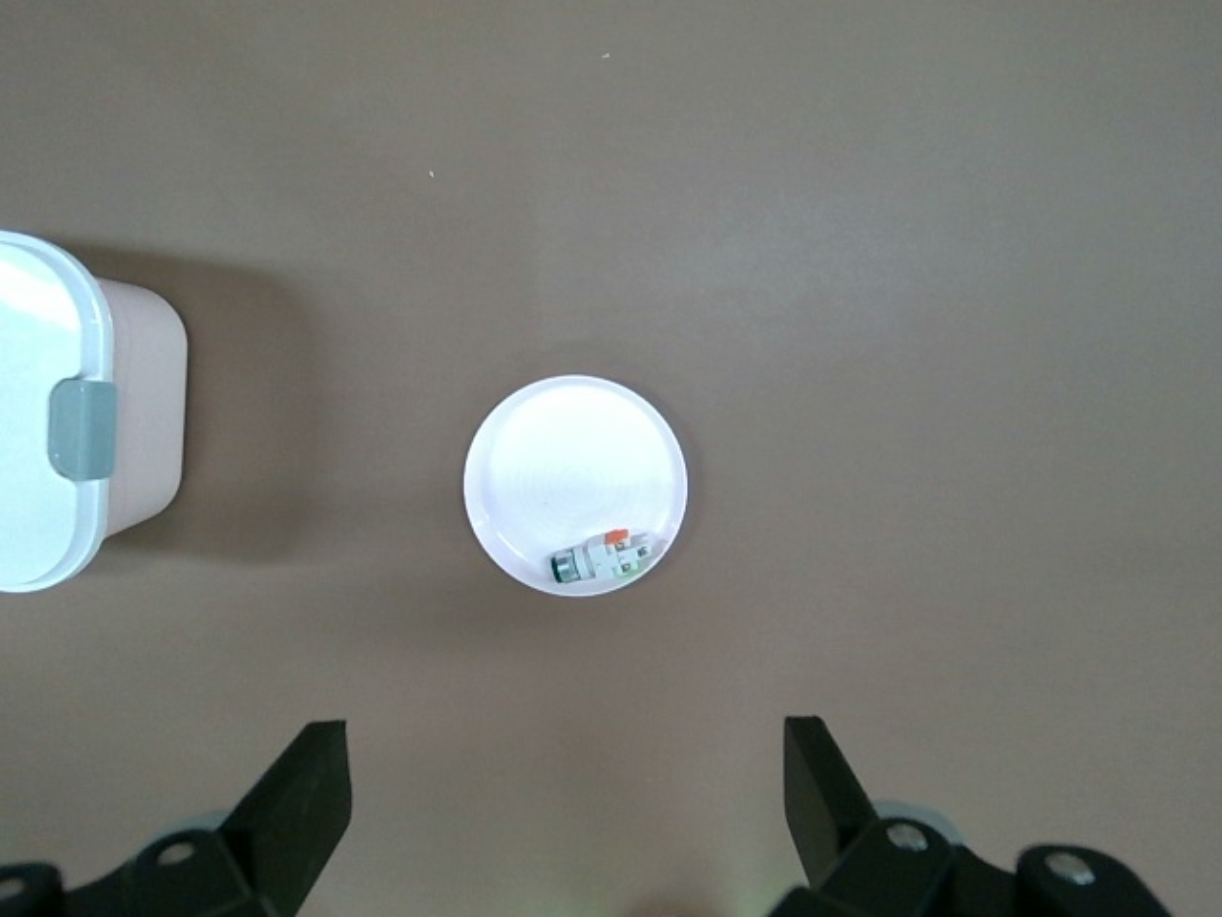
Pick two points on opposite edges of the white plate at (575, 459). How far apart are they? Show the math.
Real span ≈ 18.4 cm
Edges: (464, 486), (686, 486)
Span in the image = 686 - 464 = 222 px
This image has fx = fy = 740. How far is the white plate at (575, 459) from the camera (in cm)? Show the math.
Depth = focal length · real span / span in the image = 740 · 18.4 / 222 = 61.3 cm
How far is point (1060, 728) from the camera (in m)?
0.647
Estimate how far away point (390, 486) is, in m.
0.634
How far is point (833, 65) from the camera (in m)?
0.579
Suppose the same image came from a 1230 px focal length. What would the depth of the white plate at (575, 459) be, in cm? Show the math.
Depth = focal length · real span / span in the image = 1230 · 18.4 / 222 = 101.9 cm
